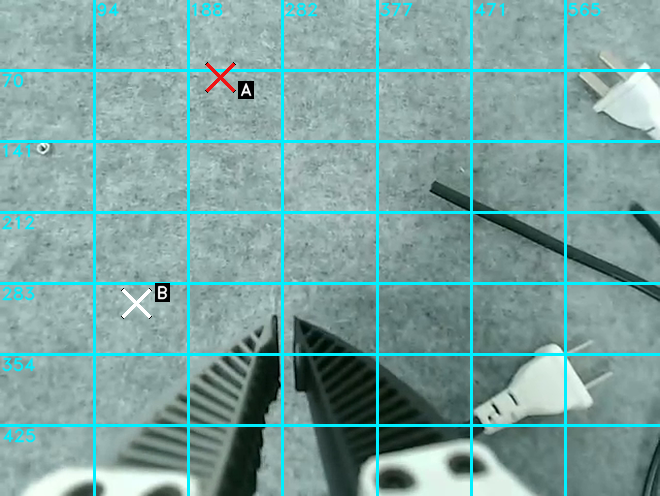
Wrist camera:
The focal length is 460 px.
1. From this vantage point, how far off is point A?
20.9 centimetres
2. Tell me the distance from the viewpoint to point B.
17.9 centimetres
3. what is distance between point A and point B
10.5 centimetres
